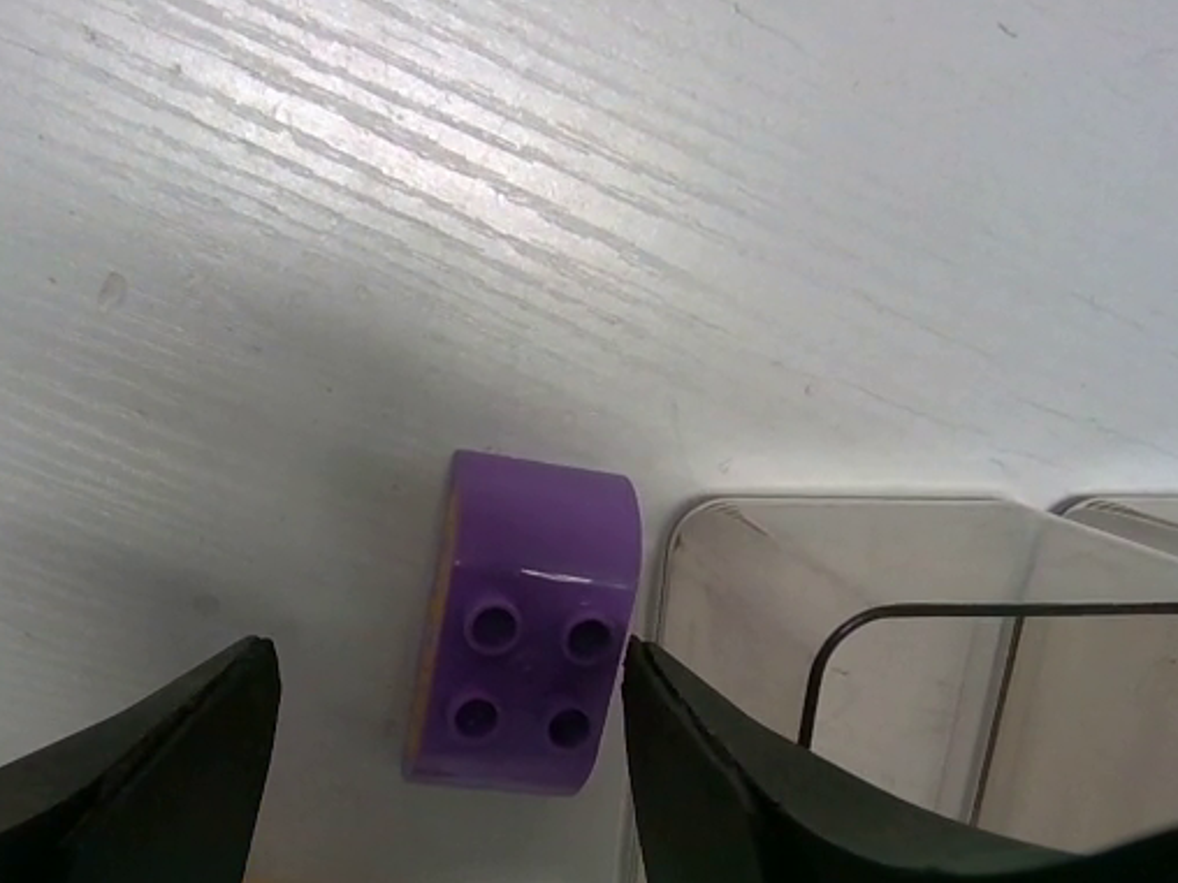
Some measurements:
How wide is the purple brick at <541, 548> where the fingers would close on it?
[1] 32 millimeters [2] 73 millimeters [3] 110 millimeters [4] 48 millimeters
1
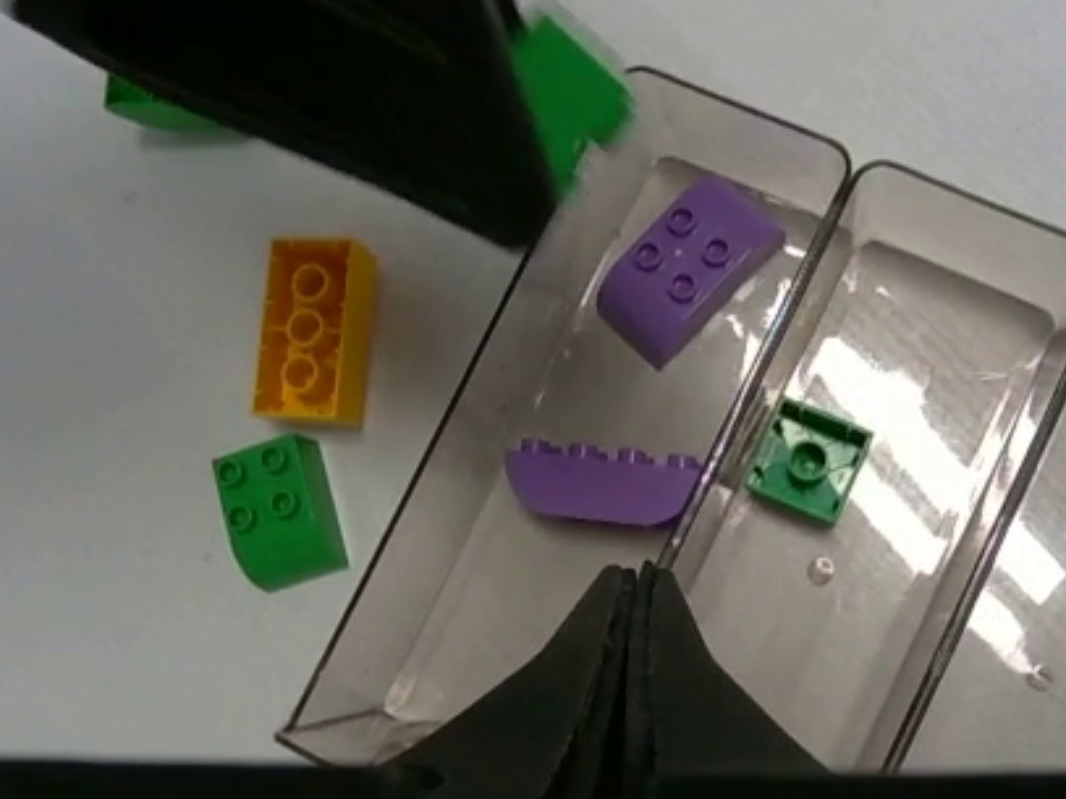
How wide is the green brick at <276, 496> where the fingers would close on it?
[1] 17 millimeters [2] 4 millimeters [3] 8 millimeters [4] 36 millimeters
4
